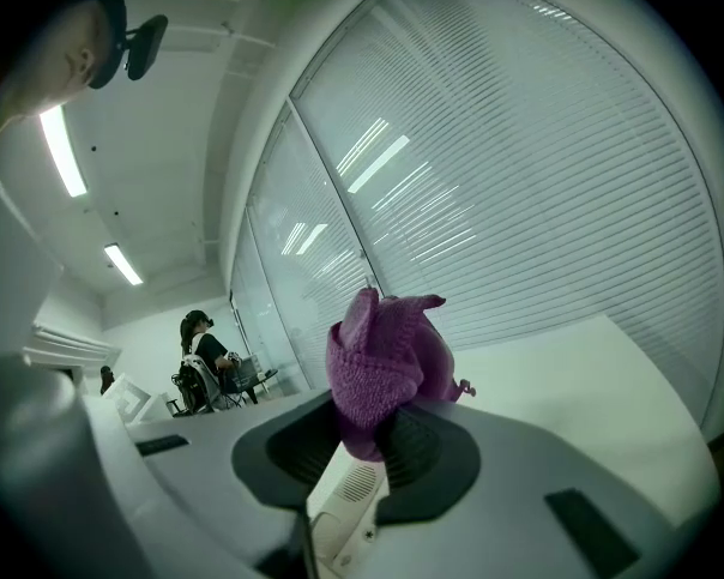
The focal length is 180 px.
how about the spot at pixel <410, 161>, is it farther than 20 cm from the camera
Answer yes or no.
yes
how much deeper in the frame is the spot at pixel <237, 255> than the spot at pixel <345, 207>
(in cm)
152.4
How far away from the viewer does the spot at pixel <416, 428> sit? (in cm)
6.2
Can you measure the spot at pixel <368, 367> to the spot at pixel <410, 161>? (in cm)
61.7
